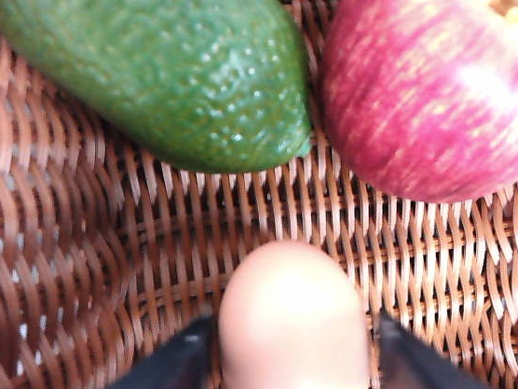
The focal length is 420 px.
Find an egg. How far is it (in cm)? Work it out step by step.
Position in the image: (293, 330)
Edge pixels: (221, 349), (367, 339)
Size in pixels = sqrt((367 - 221)**2 + (349 - 339)**2) = 146 px
Actual size ~ 4.1 cm
Depth = focal length * actual size / size in pixels = 420 * 4.1 / 146 = 11.8 cm
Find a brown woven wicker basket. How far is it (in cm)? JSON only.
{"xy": [115, 244], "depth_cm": 13.2}
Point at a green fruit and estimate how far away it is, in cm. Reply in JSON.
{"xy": [199, 78], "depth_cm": 9.2}
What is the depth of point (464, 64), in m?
0.08
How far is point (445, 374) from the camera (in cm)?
8.9
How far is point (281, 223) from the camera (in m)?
0.15
